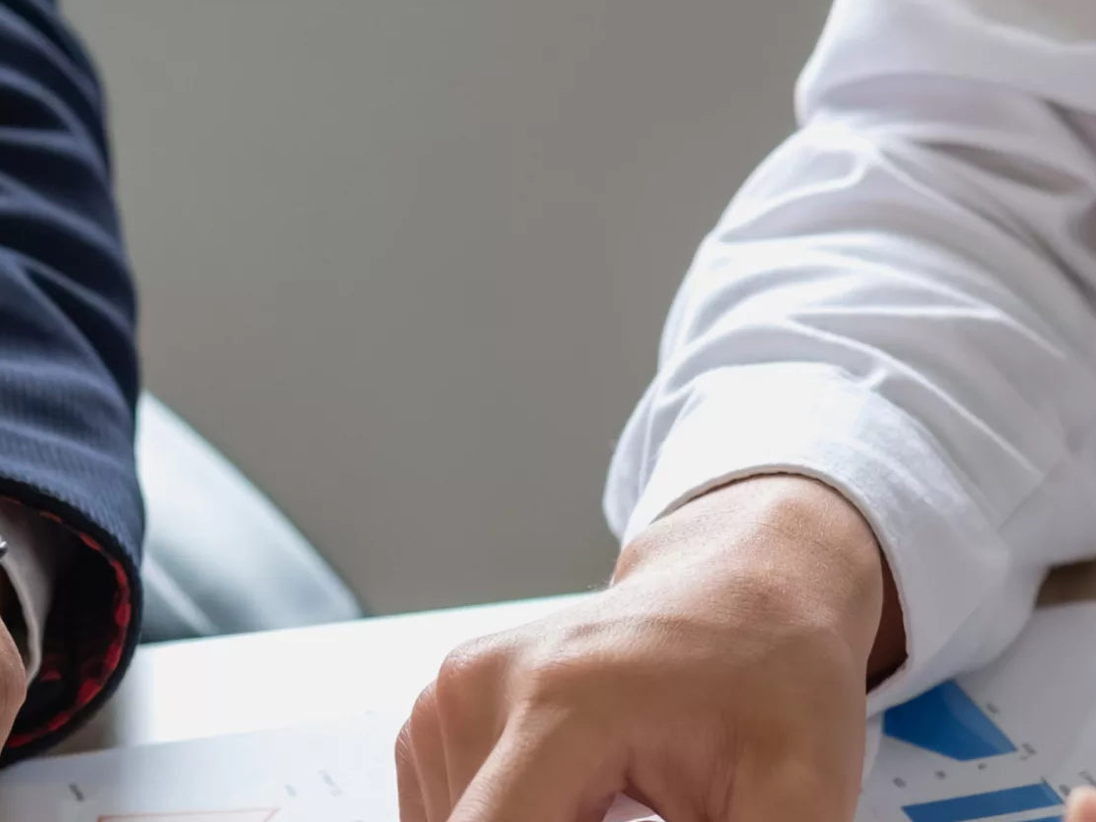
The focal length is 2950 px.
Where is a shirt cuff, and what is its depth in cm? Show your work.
Location: (868, 475)
Edge pixels: (692, 385), (1023, 621)
Span in the image = √((1023 - 692)² + (621 - 385)²) = 407 px
Actual span ≈ 8.5 cm
Distance = focal length · actual span / span in the image = 2950 · 8.5 / 407 = 61.6 cm
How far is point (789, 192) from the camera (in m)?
0.70
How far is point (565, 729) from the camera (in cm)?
51.2
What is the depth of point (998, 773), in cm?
60.7
